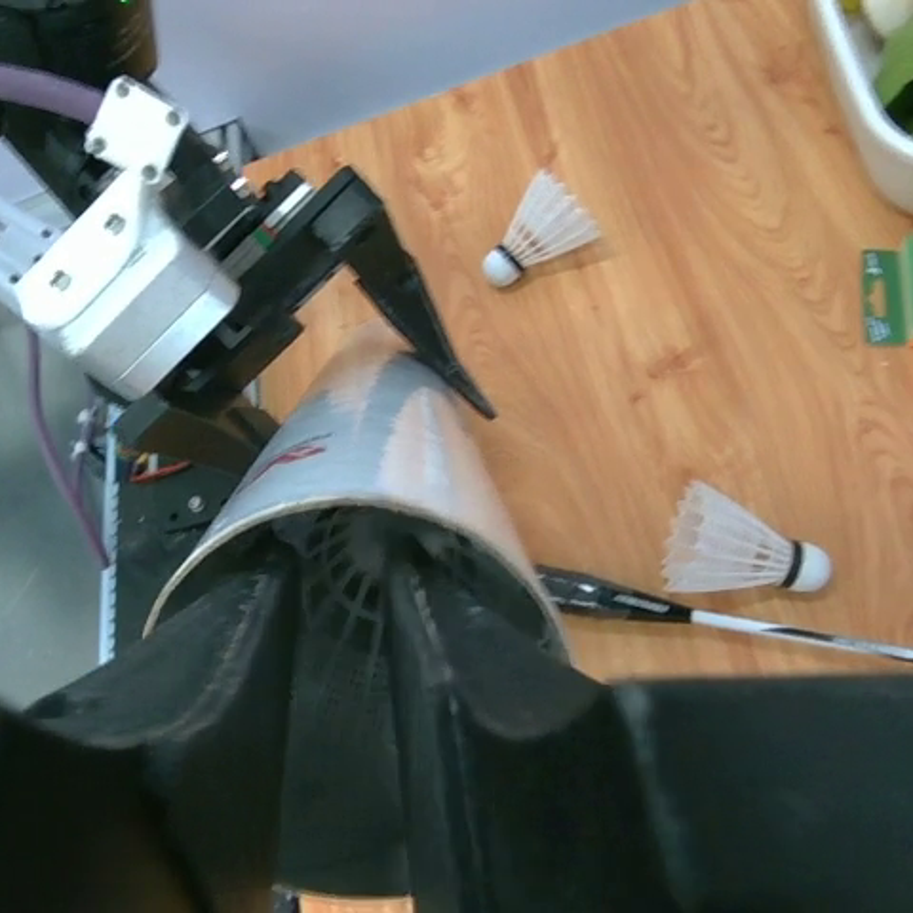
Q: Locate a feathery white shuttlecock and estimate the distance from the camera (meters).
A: [740, 543], 0.424 metres
